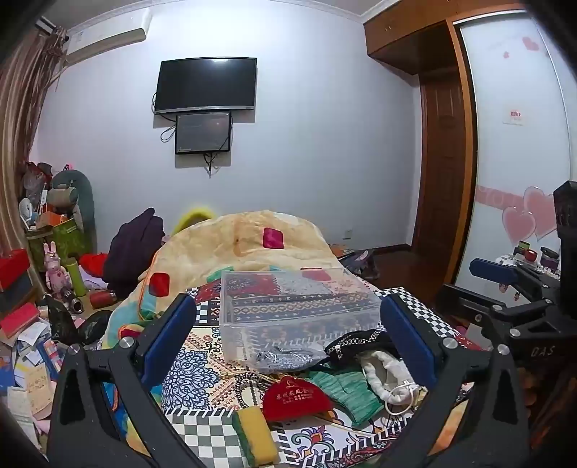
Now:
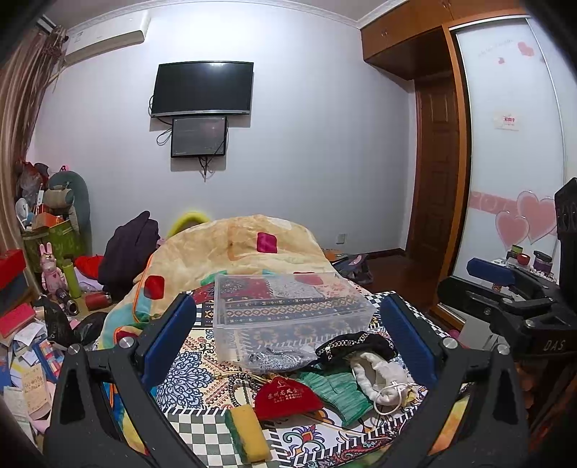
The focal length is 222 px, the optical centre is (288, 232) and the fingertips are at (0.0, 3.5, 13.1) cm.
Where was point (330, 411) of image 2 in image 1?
[340, 411]
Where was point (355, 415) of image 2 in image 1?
[365, 416]
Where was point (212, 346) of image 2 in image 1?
[219, 344]
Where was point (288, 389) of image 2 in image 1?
[297, 389]
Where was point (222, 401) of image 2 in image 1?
[229, 402]
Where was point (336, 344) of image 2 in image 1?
[346, 342]
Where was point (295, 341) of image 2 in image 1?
[304, 338]
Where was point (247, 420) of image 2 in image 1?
[254, 422]
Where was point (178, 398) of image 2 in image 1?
[183, 399]
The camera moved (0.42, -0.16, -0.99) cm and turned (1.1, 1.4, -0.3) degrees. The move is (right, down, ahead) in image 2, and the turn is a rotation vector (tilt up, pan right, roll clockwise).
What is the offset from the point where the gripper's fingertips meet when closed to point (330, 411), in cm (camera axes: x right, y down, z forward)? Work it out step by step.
In image 1: (340, 411)
Lens distortion: too large to triangulate
Estimated depth ≈ 21.1 cm
Right of the camera ≈ 5.3 cm
Down from the camera ≈ 22.8 cm
From the fingertips = (right, down, depth) − fingertips = (5.3, 22.8, 21.1) − (0.0, 3.5, 13.1) = (5.3, 19.3, 8.0) cm
Between the fingers? no
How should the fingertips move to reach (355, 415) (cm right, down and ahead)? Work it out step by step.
In image 1: (365, 416)
Lens distortion: too large to triangulate
Estimated depth ≈ 18.2 cm
Right of the camera ≈ 7.7 cm
Down from the camera ≈ 21.1 cm
From the fingertips = (right, down, depth) − fingertips = (7.7, 21.1, 18.2) − (0.0, 3.5, 13.1) = (7.7, 17.6, 5.1) cm
Between the fingers? no
